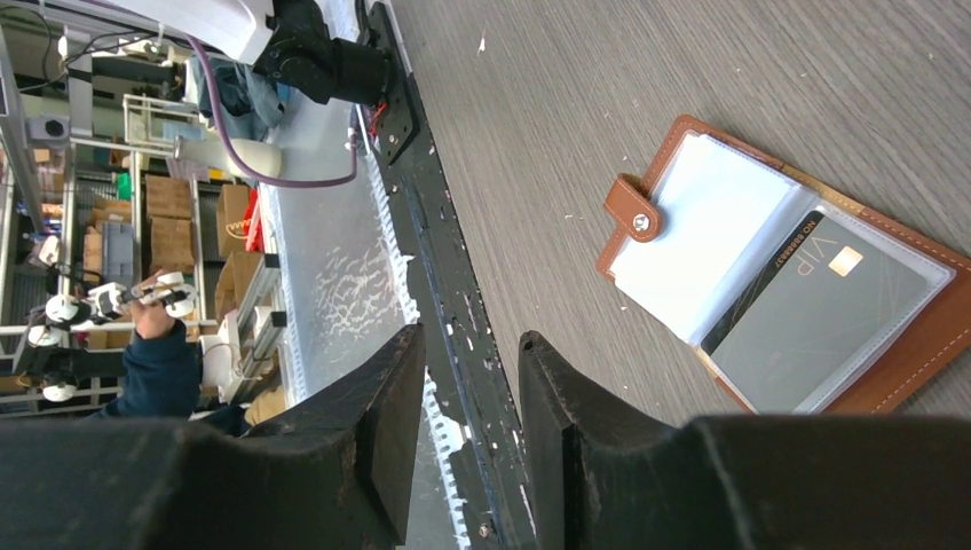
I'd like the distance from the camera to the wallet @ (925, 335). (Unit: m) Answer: 0.186 m.
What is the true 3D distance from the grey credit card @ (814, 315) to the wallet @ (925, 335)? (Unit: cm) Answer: 3.7 cm.
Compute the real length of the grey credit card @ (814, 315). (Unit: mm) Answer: 85 mm.
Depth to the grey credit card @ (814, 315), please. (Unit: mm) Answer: 213 mm.
